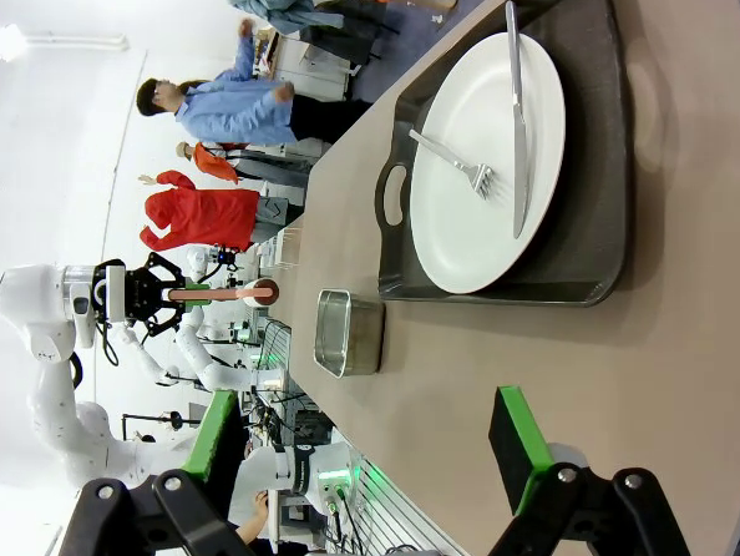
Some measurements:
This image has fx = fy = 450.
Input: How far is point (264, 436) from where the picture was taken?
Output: ~92.4 in
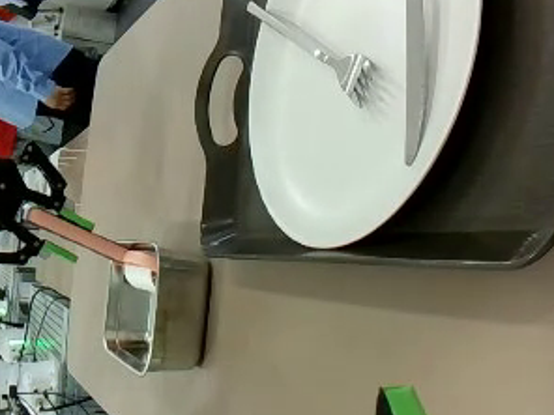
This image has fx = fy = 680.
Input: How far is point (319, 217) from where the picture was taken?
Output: ~17.4 in
